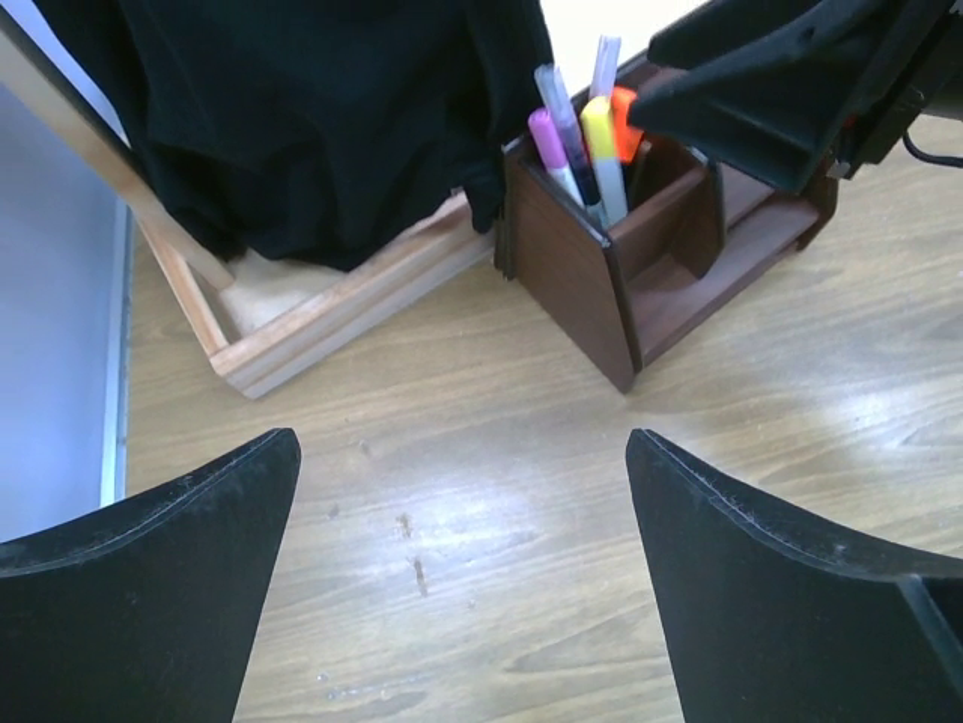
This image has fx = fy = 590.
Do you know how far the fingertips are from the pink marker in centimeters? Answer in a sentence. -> Distance from the claw tips to the pink marker is estimated at 20.8 centimeters.
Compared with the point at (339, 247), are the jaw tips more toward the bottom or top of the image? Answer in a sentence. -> The jaw tips are nearer the bottom of the image than the point at (339, 247).
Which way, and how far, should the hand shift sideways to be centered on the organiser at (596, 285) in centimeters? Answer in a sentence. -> The side offset from the fingertips to the organiser at (596, 285) works out to 7.0 centimeters right.
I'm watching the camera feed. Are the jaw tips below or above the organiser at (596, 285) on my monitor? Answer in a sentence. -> In the photo, the jaw tips are below the organiser at (596, 285).
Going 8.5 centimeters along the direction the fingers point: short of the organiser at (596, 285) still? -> Yes.
